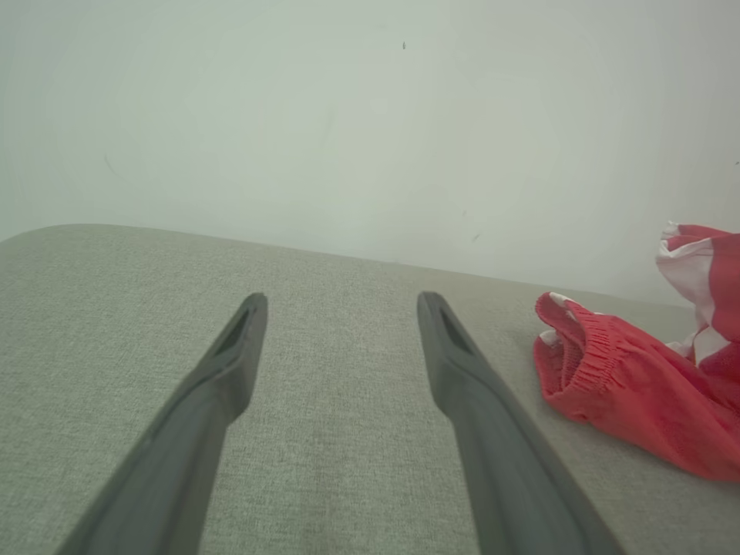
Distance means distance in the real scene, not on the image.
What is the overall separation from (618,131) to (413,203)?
323 millimetres

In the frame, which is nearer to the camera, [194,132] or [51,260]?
[51,260]

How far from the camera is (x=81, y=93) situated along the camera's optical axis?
49.4cm

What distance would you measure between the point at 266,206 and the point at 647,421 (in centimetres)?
52.8

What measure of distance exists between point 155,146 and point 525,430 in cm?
62.1

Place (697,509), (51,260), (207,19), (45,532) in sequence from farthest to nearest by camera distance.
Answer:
(207,19) → (51,260) → (697,509) → (45,532)

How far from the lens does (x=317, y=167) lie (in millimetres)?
571

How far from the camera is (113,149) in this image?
52.8 centimetres

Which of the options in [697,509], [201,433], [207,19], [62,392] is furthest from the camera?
[207,19]

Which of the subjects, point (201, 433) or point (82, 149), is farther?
point (82, 149)

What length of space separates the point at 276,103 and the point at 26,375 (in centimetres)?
45.3

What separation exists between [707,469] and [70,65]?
31.22 inches

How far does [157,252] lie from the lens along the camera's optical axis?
1.205 feet

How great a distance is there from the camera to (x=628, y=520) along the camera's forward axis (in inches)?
8.32

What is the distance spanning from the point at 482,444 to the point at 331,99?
54.8cm

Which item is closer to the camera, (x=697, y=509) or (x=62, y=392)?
(x=62, y=392)

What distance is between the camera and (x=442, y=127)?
56.5cm

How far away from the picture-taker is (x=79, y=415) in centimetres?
19.2

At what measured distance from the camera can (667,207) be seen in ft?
2.133

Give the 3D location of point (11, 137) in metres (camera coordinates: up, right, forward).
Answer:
(0.212, -0.536, 0.504)

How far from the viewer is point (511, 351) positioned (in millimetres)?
324

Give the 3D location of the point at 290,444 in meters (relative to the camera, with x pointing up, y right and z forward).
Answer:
(-0.096, -0.045, 0.206)

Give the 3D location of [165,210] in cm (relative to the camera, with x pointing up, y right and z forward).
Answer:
(10.8, -32.6, 57.4)
